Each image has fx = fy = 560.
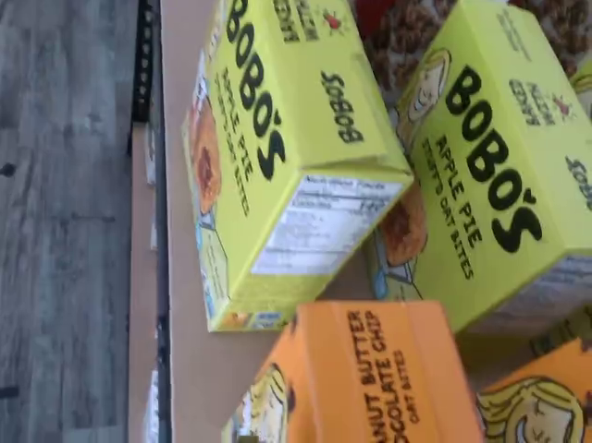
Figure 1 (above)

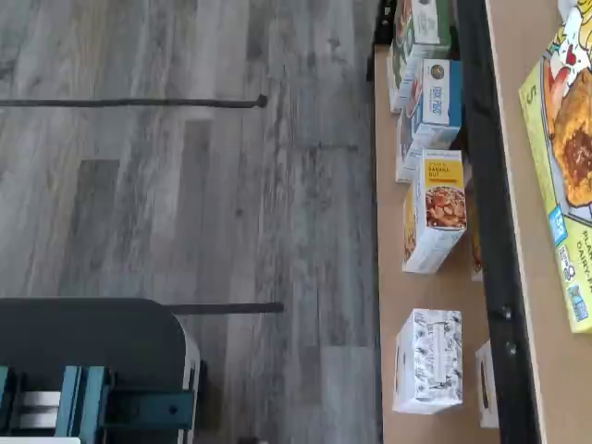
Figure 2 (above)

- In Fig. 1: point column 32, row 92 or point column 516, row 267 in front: point column 516, row 267
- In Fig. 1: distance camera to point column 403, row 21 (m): 0.39
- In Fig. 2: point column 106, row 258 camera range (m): 1.07
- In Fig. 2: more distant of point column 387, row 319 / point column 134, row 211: point column 134, row 211
